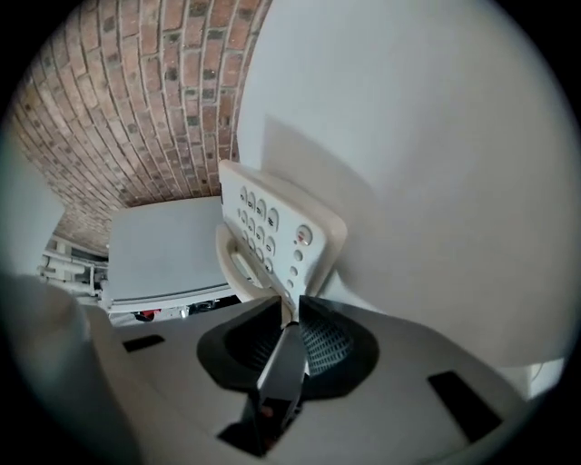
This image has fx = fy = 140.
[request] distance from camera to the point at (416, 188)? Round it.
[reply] 5 cm.
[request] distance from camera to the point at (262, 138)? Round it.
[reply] 21 cm.
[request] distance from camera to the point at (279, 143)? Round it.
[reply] 16 cm.
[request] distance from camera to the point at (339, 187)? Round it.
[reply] 9 cm.
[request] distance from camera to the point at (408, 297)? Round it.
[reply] 6 cm.
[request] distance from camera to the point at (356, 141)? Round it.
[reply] 7 cm.
